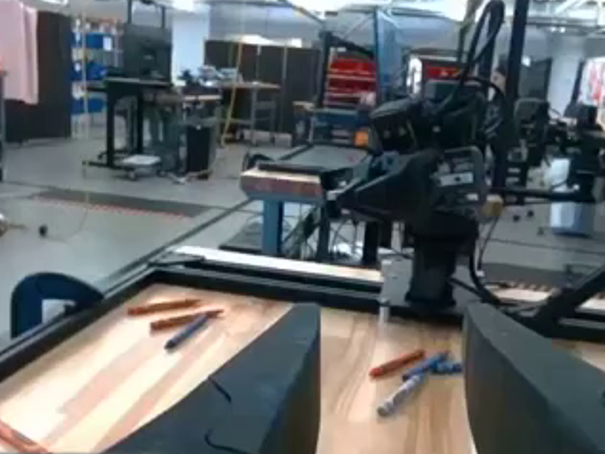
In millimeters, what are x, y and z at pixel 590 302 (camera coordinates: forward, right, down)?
(813, 391, 102)

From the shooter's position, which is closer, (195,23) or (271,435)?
(271,435)

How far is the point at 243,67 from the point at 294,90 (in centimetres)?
52.8

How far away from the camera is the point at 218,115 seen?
229.26 inches

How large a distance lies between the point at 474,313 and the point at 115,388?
52.1 centimetres

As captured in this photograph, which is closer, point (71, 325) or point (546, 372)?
point (546, 372)

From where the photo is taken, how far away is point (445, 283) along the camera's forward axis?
763mm

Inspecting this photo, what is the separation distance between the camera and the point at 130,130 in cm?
608.5

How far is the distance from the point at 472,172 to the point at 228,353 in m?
0.308

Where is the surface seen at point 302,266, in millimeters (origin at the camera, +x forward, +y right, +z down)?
(940, 2, 59)

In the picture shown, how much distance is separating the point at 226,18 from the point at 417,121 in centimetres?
531.7

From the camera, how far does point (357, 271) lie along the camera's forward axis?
91.5 cm

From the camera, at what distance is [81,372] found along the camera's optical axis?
23.14 inches

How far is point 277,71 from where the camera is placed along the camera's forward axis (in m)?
5.538

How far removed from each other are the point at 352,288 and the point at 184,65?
527.7cm

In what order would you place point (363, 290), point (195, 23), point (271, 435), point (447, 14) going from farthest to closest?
point (195, 23), point (447, 14), point (363, 290), point (271, 435)

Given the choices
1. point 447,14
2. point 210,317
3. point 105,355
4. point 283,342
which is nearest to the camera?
point 283,342

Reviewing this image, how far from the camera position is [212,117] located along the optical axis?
19.370ft

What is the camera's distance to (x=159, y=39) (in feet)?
18.528

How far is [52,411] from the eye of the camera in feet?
1.711

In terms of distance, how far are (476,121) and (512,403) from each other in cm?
59.8

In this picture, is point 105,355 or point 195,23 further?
point 195,23

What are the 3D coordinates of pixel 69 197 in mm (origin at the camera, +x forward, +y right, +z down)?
(5323, -1943, -249)
